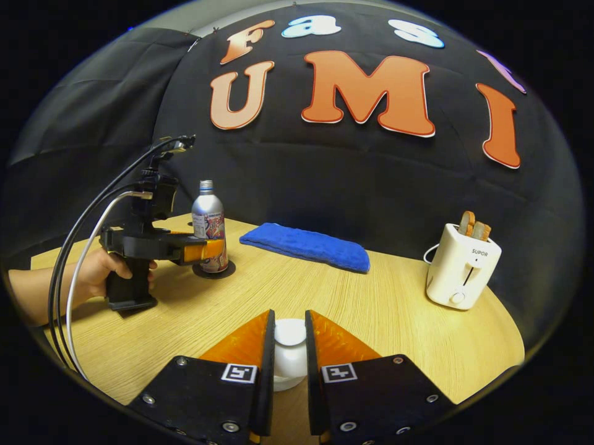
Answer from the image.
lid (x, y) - [291, 337]
